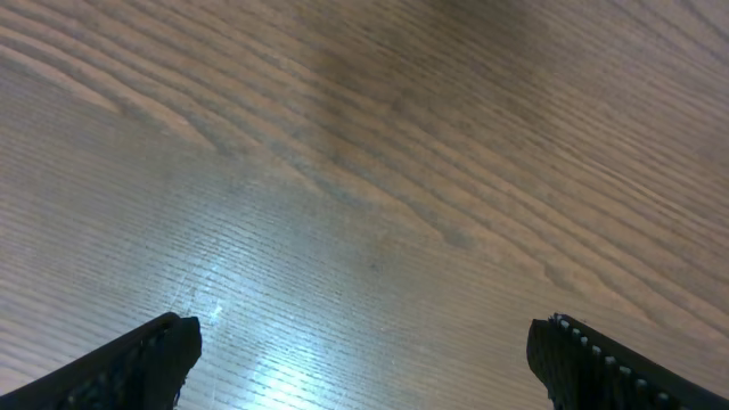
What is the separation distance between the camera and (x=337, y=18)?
0.23 metres

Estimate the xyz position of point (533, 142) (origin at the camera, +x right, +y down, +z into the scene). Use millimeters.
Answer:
(115, -44, 256)

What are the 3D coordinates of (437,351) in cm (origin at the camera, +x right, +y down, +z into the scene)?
(5.0, 10.4, 26.5)

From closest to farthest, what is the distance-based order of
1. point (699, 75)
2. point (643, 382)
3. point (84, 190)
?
point (643, 382)
point (84, 190)
point (699, 75)

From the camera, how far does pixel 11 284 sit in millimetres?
226

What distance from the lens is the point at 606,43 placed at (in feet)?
0.84

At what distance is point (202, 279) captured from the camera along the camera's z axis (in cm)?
24.0

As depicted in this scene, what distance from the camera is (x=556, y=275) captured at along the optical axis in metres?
0.27

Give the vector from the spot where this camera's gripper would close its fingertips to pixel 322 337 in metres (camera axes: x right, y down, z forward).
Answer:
(-0.030, 0.057, 0.158)

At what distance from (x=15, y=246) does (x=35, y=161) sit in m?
0.05

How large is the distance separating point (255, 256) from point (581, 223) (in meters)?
0.23

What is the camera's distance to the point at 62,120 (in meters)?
0.22

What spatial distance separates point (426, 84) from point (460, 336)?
0.18 metres

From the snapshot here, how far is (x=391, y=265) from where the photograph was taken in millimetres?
253

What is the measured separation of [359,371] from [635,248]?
0.22 meters

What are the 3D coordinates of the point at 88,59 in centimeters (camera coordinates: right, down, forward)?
(-16.6, -8.7, 21.8)

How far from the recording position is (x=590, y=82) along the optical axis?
25.7cm

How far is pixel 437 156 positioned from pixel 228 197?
0.14 meters

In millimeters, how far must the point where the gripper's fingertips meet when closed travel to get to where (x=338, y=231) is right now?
153

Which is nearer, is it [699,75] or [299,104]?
[299,104]

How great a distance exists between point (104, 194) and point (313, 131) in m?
0.14

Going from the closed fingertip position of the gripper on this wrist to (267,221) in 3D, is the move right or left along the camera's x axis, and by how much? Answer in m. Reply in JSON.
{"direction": "left", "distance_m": 0.064}

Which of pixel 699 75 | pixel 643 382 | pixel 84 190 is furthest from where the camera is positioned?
pixel 699 75

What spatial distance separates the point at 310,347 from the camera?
0.25 m

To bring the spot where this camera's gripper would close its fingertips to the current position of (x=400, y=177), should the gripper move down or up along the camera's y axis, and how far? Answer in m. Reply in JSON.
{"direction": "up", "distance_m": 0.053}

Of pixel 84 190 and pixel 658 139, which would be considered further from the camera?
pixel 658 139

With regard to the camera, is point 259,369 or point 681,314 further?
point 681,314
